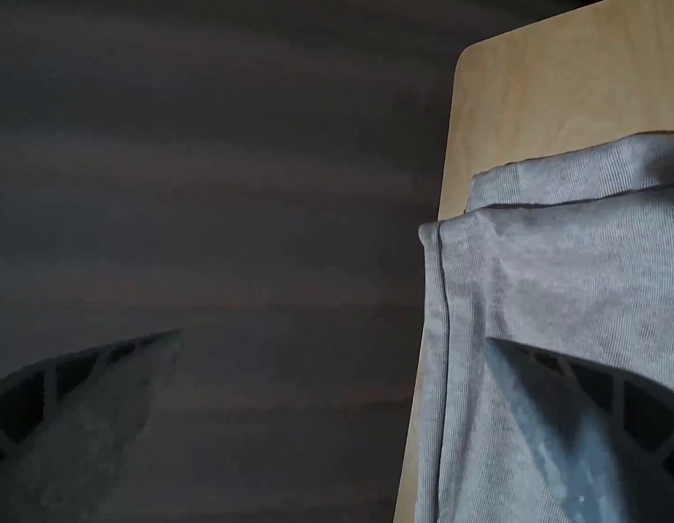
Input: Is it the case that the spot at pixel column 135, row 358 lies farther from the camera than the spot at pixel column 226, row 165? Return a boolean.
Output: False
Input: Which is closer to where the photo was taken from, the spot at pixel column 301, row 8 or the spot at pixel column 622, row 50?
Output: The spot at pixel column 622, row 50.
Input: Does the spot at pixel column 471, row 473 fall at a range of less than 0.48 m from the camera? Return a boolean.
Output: True
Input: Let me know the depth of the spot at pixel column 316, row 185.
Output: 0.863 m.
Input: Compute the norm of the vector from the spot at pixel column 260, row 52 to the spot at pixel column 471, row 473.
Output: 0.743 m.
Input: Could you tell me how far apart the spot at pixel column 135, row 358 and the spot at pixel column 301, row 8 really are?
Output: 0.841 m.
